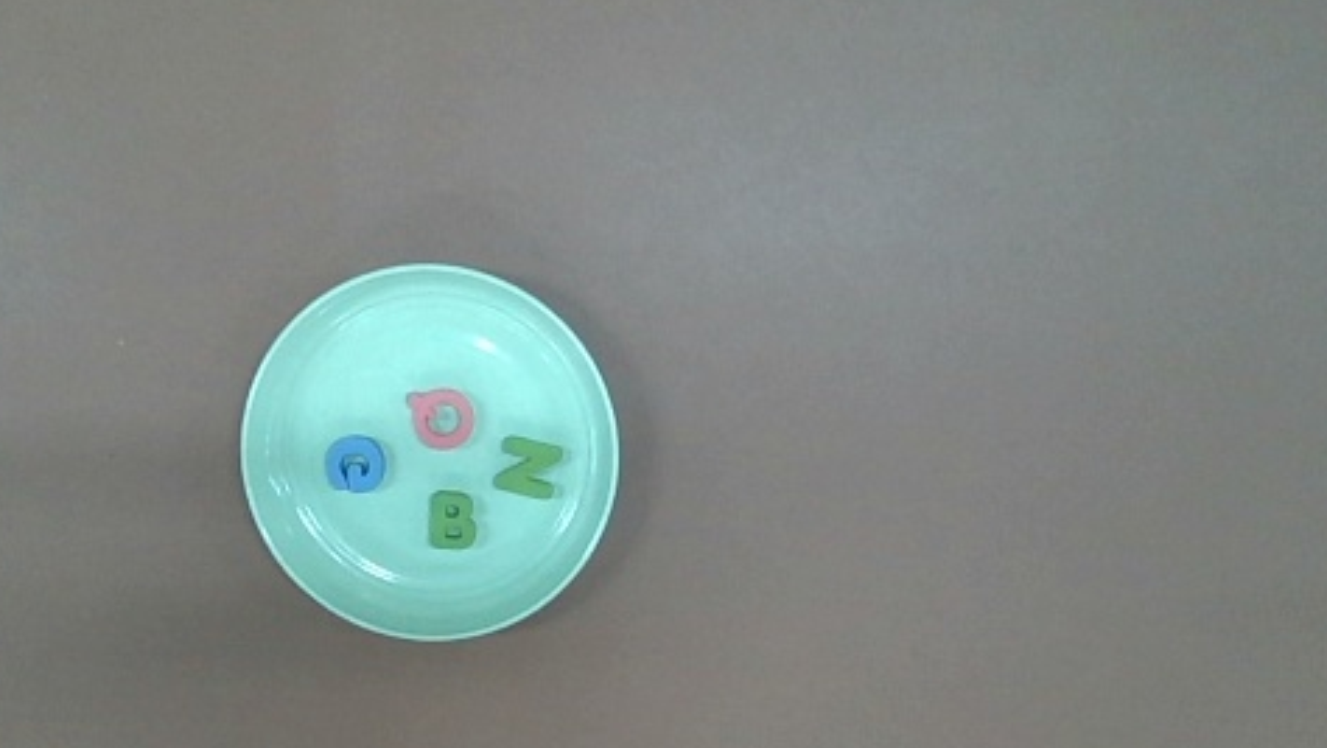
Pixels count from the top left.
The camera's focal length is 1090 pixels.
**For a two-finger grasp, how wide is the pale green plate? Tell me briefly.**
I'd estimate 19.9 cm.

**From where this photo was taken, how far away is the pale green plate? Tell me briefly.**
The pale green plate sits about 59.2 cm away.

